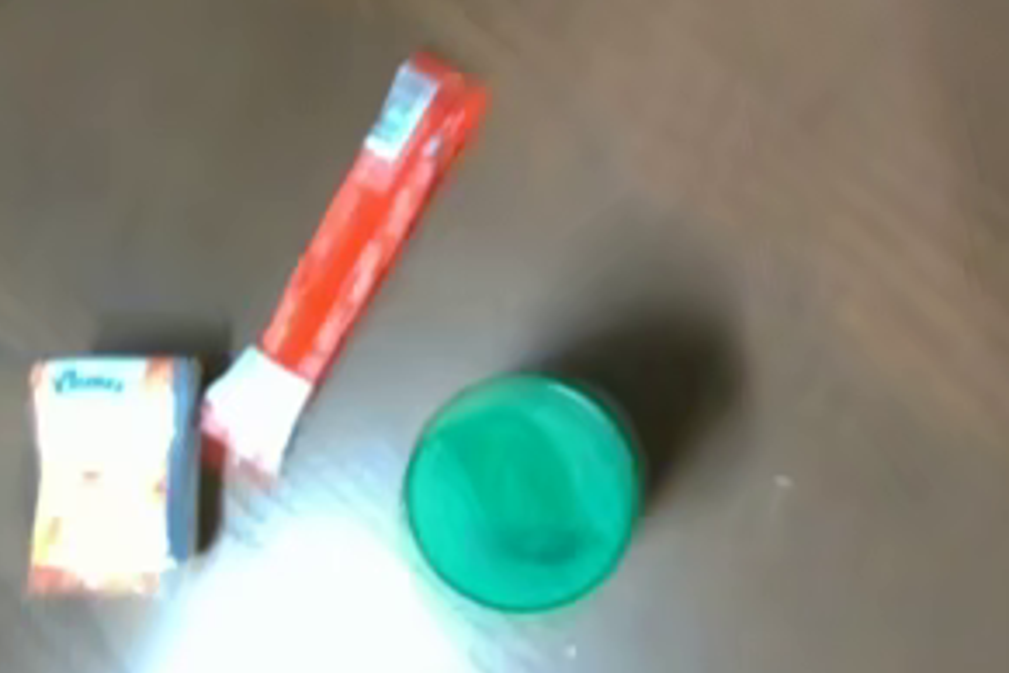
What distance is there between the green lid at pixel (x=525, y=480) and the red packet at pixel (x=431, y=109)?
Approx. 15.2 centimeters.
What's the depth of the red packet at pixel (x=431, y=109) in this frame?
Approx. 40.7 centimeters.
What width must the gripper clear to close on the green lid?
Approx. 6.5 centimeters.
